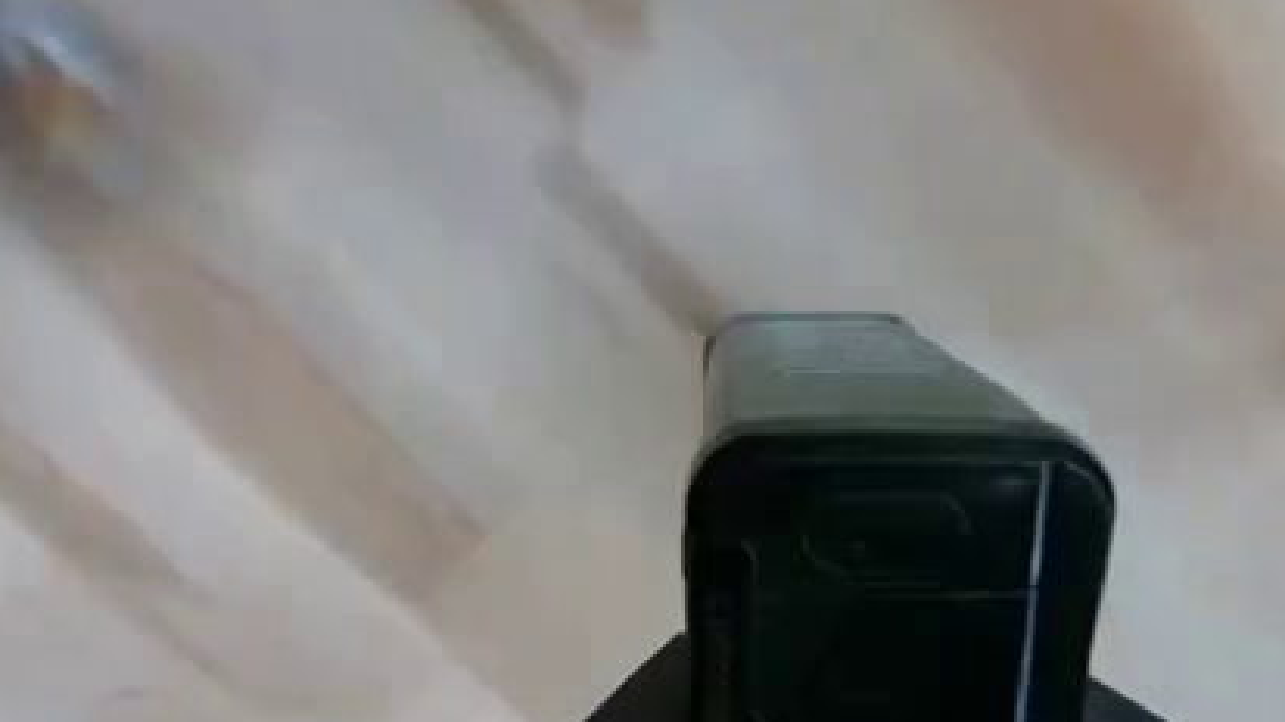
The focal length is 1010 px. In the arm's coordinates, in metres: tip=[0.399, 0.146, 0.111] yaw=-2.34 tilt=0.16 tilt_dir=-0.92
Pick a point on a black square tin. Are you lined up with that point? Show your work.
Black square tin: at (894, 639)
Going straight down, the gripper lands at: (858, 673)
Gap right in the image ≈ -0.002 m
Gap up in the image ≈ 0.016 m
Image right, in the arm's axes = (cos(yaw), sin(yaw)) = (cos(-2.34), sin(-2.34)) = (-0.696, -0.718)
Image up, in the arm's axes = (-sin(yaw), cos(yaw)) = (0.718, -0.696)
Move = gap right × image right + gap up × image up = -0.002 × (-0.696, -0.718) + 0.016 × (0.718, -0.696) = (0.013, -0.010) m
Goal = tip + move = (0.399, 0.146) + (0.013, -0.010) = (0.412, 0.136) m
Distance to move = √(0.013² + (-0.010)²) = 0.016 m
Lined up (within 0.02 m)? 0.016 < 0.02, so yes
